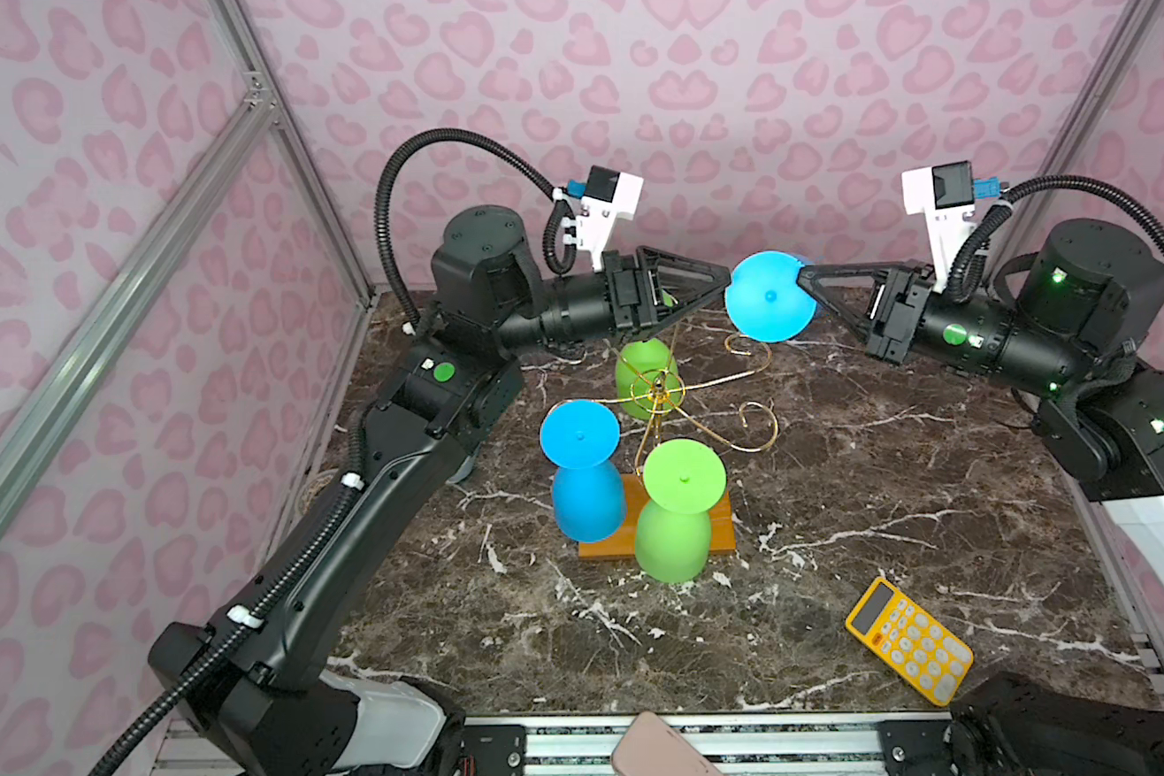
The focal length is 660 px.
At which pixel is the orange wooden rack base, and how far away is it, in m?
(722, 524), 0.918 m
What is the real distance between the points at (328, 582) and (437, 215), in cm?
82.9
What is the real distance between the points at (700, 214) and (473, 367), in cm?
72.7
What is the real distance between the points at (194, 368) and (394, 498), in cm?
56.9
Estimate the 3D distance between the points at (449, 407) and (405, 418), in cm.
3.1
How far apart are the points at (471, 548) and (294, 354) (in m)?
0.44
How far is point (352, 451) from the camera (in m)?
0.45
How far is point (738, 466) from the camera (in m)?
0.99
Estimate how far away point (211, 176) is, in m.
0.81
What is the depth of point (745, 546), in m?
0.92
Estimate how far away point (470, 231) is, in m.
0.47
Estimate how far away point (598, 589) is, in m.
0.88
